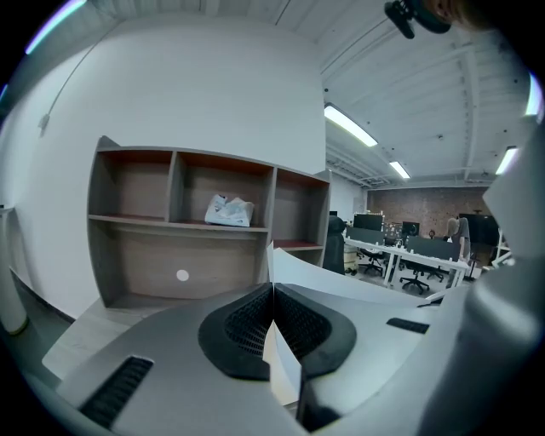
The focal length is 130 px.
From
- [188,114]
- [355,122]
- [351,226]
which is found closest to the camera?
[188,114]

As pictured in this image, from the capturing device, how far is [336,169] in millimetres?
3694

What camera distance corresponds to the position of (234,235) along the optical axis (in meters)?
0.49

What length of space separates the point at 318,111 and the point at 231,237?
0.85 metres

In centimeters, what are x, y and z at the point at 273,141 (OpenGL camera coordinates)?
(1.0, 35.9, -52.4)

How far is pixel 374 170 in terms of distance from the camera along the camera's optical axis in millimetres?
3212

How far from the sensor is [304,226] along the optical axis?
0.62 meters

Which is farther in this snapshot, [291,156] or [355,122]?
[355,122]

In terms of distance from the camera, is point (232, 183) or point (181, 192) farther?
point (232, 183)

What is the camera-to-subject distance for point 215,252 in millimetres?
477

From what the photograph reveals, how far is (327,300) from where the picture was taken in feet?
0.24

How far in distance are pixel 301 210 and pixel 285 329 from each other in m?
0.56

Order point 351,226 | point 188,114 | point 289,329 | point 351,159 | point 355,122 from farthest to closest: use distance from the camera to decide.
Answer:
point 351,159, point 351,226, point 355,122, point 188,114, point 289,329

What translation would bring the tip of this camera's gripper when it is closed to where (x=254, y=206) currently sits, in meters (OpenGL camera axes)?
(-0.072, 0.108, -0.360)

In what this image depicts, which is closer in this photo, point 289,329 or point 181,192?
point 289,329

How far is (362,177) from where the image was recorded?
12.806ft

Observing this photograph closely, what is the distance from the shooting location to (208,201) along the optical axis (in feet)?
1.49

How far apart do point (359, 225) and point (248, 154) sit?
8.800 feet

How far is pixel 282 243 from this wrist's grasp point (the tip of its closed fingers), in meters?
0.41

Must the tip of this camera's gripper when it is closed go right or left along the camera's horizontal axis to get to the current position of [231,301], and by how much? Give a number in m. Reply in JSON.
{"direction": "left", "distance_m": 0.034}

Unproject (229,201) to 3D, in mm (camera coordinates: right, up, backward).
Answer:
(-143, 67, -421)

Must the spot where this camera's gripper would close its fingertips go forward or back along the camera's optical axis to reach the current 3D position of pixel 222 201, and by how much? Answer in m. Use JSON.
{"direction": "forward", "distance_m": 0.294}

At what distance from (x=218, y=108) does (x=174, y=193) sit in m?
0.41

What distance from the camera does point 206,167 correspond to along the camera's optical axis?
0.43 meters

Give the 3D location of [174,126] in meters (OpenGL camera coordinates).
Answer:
(-0.380, 0.374, -0.364)

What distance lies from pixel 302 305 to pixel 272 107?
0.75 m

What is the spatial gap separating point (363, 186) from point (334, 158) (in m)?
2.17
